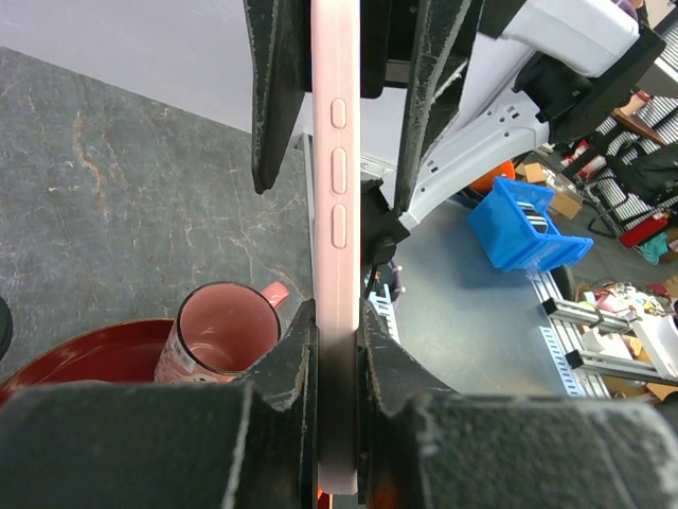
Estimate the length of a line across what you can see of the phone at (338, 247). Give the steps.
Actual size ≈ 1.2 cm
Edge pixels: (315, 247), (359, 247)
Size in pixels = 359 − 315 = 44 px
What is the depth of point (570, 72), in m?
0.43
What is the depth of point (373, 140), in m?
0.83
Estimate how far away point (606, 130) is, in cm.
354.8
